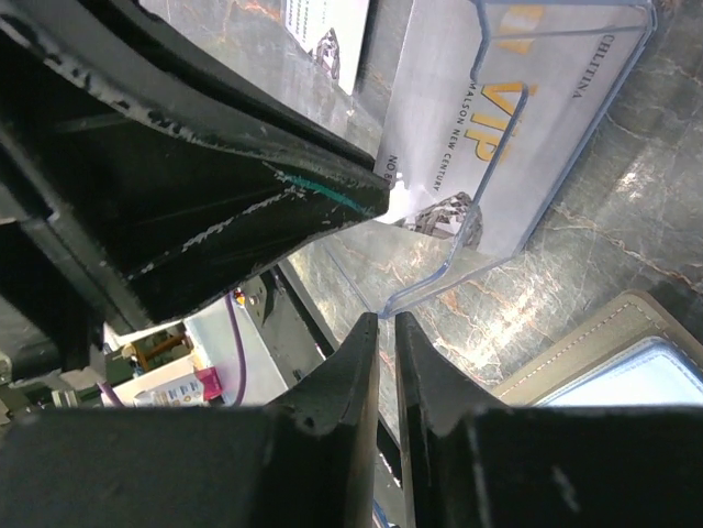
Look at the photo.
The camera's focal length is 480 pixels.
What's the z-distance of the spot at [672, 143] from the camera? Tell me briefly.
Estimated at 11.5 centimeters.
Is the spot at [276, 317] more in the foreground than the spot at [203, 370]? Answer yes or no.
Yes.
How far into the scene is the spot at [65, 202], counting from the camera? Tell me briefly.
Roughly 9.5 centimeters from the viewpoint.
